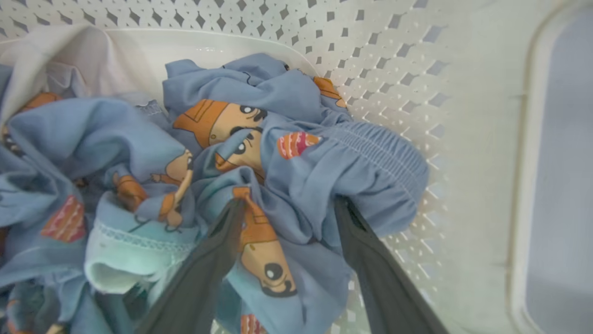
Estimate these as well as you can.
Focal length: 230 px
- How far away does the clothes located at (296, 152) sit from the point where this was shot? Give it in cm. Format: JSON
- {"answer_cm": 10.0}
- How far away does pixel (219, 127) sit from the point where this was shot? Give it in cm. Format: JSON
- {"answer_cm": 12.0}
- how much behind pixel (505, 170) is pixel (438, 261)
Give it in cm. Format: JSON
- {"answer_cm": 2.5}
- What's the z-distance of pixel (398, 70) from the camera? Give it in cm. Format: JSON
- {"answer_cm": 9.3}
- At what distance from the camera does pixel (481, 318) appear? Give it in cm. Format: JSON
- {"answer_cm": 7.8}
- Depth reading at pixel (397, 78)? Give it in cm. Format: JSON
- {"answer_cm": 9.5}
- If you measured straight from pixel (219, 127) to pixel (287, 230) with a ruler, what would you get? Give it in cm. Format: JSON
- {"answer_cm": 6.3}
